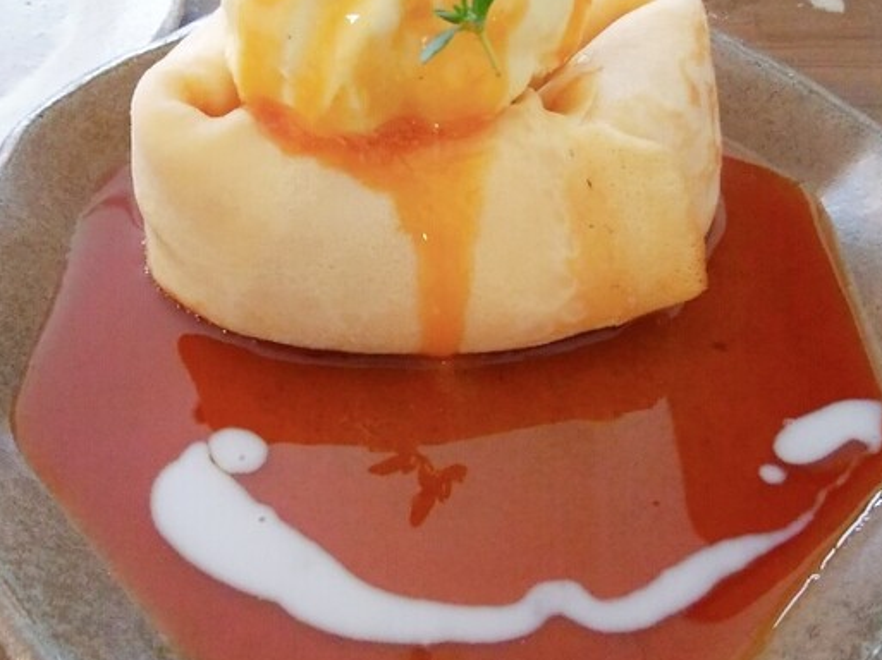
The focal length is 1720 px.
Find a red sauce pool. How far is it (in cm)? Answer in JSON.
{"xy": [468, 476], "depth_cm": 28.5}
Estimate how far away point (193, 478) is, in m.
0.283
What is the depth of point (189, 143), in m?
0.294
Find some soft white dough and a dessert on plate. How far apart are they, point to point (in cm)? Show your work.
Soft white dough: pixel (535, 215), depth ≈ 29.5 cm
Dessert on plate: pixel (427, 107), depth ≈ 29.0 cm
Gap across the image ≈ 2.6 cm
Depth gap = 29.5 - 29.0 = 0.5 cm
Distance = √(gap across the image² + depth gap²) = √(2.6² + 0.5²) = 2.6 cm
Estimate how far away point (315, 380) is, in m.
0.301
